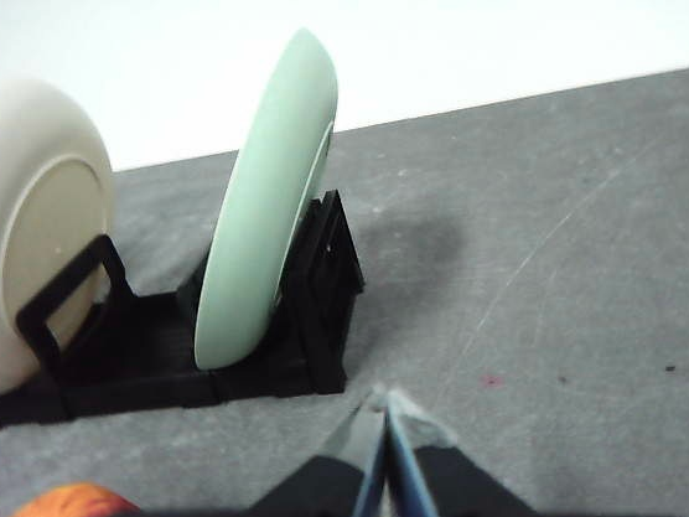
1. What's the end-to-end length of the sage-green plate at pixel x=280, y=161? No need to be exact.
18 centimetres
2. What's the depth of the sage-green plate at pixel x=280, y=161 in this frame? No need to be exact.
24 centimetres
